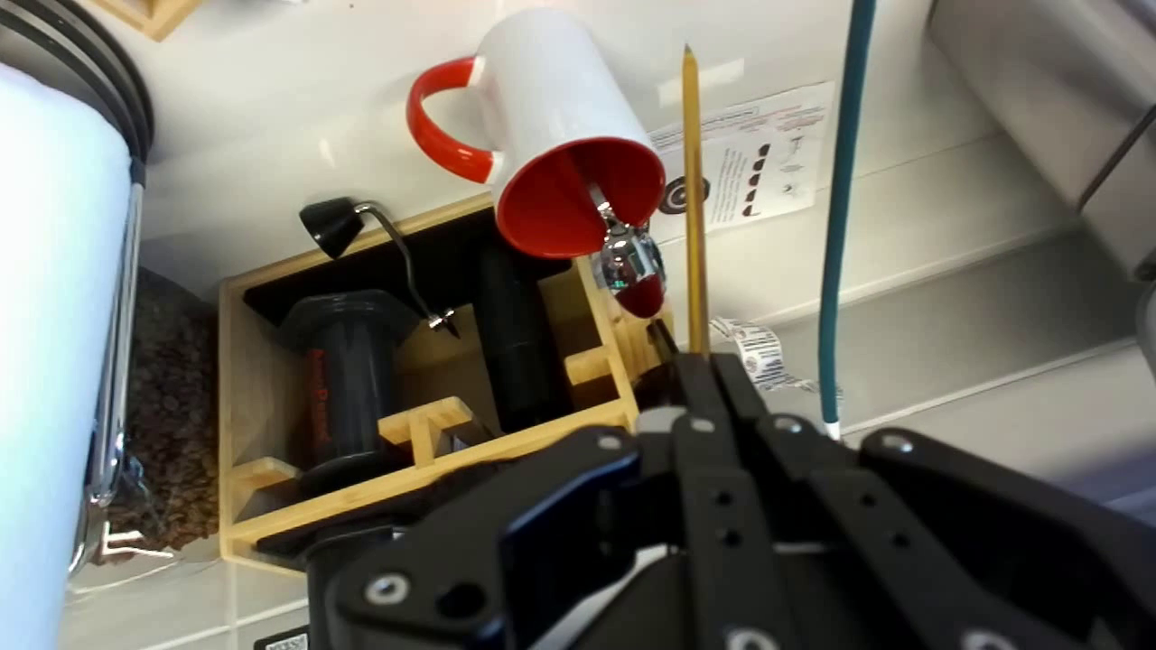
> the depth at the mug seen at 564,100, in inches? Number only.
13
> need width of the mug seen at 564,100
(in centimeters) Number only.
9
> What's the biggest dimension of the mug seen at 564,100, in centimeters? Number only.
13
